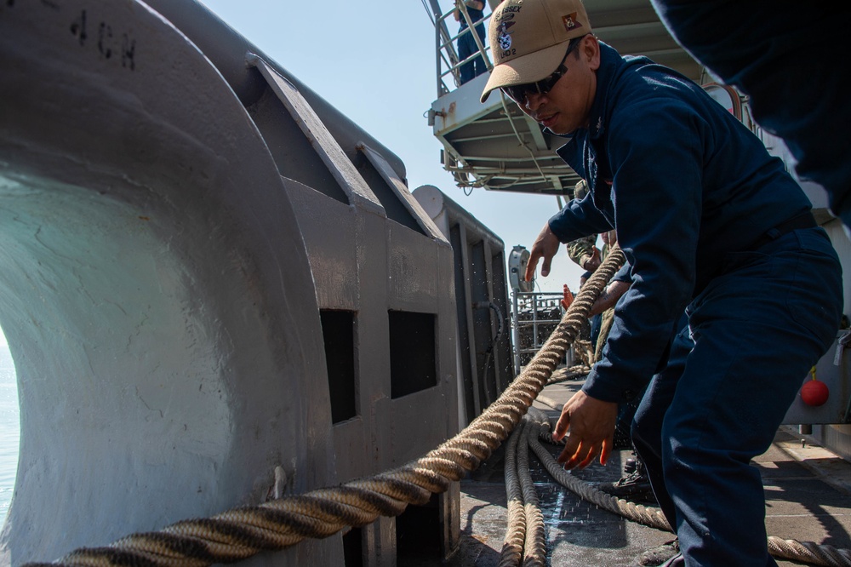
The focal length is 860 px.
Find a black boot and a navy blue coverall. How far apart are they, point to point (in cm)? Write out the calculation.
Black boot: at (631, 486), depth ≈ 303.8 cm
Navy blue coverall: at (711, 272), depth ≈ 173.5 cm
Offset in the image plane ≈ 75.2 cm
Depth offset = 303.8 − 173.5 = 130.3 cm
Distance = √(offset in the image plane² + depth offset²) = √(75.2² + 130.3²) = 150.4 cm
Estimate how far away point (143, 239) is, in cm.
128.0
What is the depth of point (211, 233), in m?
1.30
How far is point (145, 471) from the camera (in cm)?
139.5
